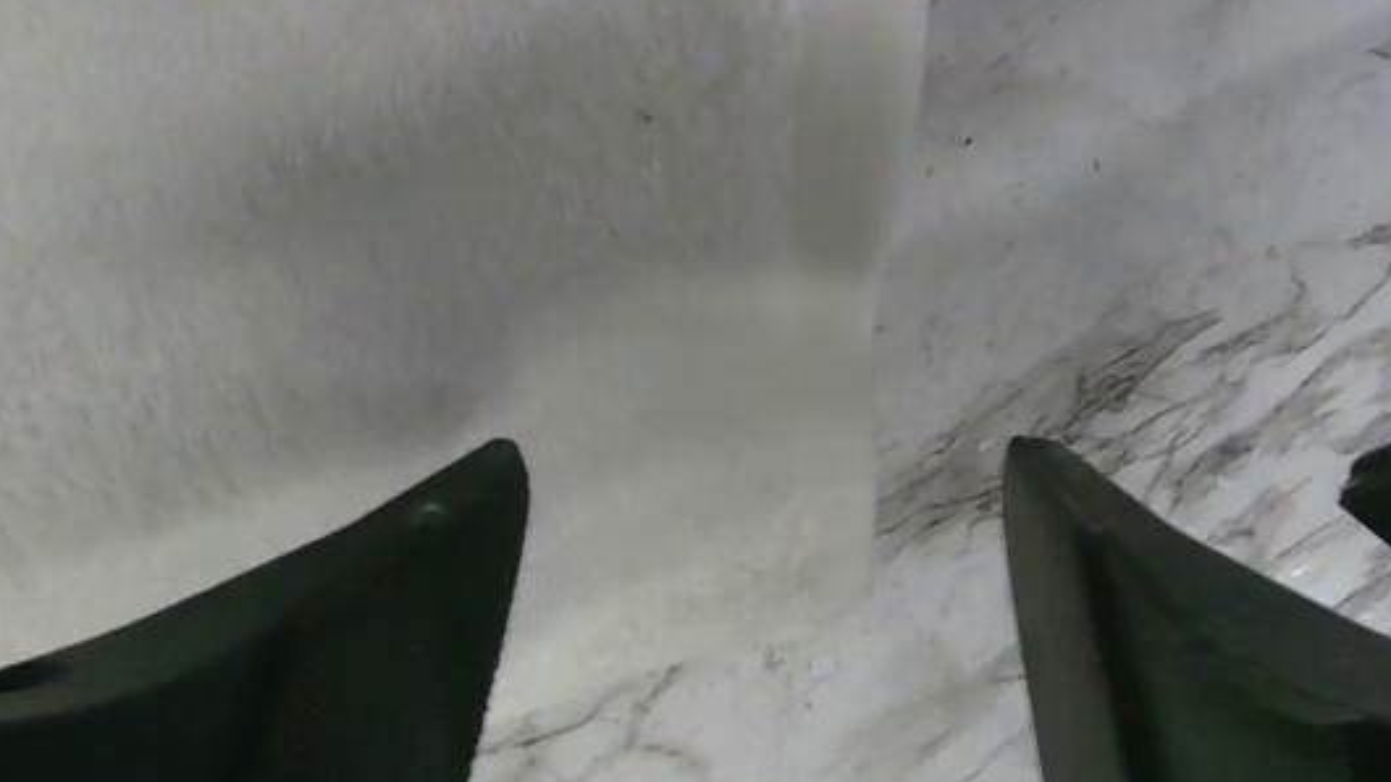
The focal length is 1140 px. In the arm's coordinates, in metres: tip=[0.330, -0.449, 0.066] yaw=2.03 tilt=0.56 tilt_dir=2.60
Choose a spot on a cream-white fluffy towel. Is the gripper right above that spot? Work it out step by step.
Cream-white fluffy towel: pixel (311, 93)
Where the gripper would land: (643, 303)
Gap right in the image ≈ -0.040 m
Gap up in the image ≈ 0.045 m
Image right, in the arm's axes = (cos(yaw), sin(yaw)) = (cos(2.03), sin(2.03)) = (-0.443, 0.896)
Image up, in the arm's axes = (-sin(yaw), cos(yaw)) = (-0.896, -0.443)
Move = gap right × image right + gap up × image up = -0.040 × (-0.443, 0.896) + 0.045 × (-0.896, -0.443) = (-0.023, -0.056) m
Goal = tip + move = (0.330, -0.449) + (-0.023, -0.056) = (0.307, -0.505) m
Distance to move = √((-0.023)² + (-0.056)²) = 0.061 m
Lined up (within 0.02 m)? 0.061 ≥ 0.02, so no
